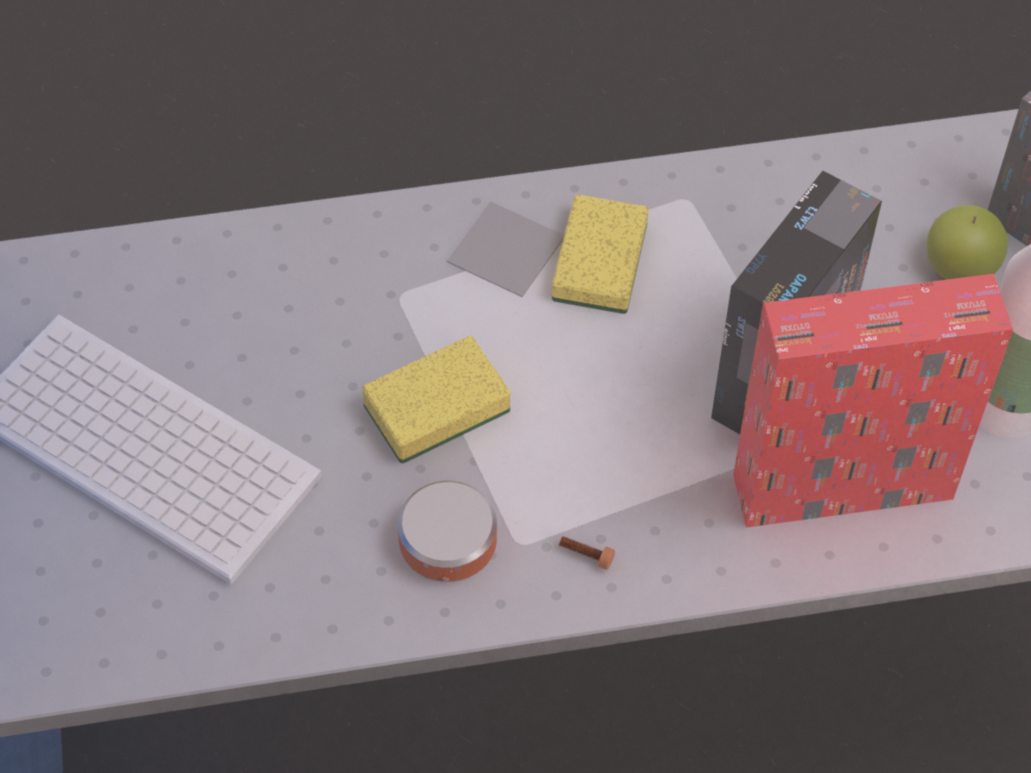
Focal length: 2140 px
Query: From the camera's point of view, is the tile at (506, 249) more than 4.8 m away?
Result: Nope
Query: Give me the range from the camera to the spot at (493, 205). (in m) Reply in plain English.
Result: Close to 2.06 m.
Query: Determine the distance from the spot at (786, 36) to the can at (447, 531). (in m) Reply in plain English.
Result: Approximately 1.39 m.
Query: I want to know how far the tile at (506, 249) is from the spot at (960, 360). (in m) Reply in plain English.
Result: ~0.51 m
Query: Is the spot at (960, 360) set back farther from the camera than the spot at (594, 346)?
Result: Nope
Query: Is the spot at (786, 36) farther from the camera than the sponge at (436, 398)?
Result: Yep
Query: depth of the box at (867, 398)
(in m) Reply in plain English.
Result: Its depth is about 1.72 m.
